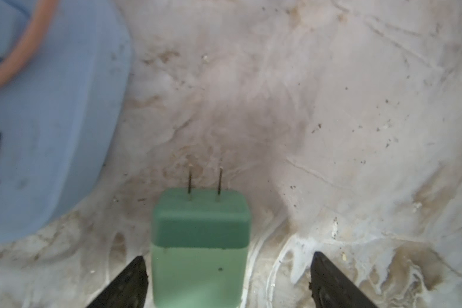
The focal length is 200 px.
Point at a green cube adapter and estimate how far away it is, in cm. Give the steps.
Pixel: (200, 219)
Edges: (151, 242), (249, 240)
Span in pixels = sqrt((249 - 151)^2 + (242 - 240)^2) = 98 px
True span ≈ 3.9 cm
Depth = focal length * true span / span in pixels = 200 * 3.9 / 98 = 8.0 cm
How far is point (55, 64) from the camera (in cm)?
6.1
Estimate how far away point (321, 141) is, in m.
0.104
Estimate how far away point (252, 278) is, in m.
0.116
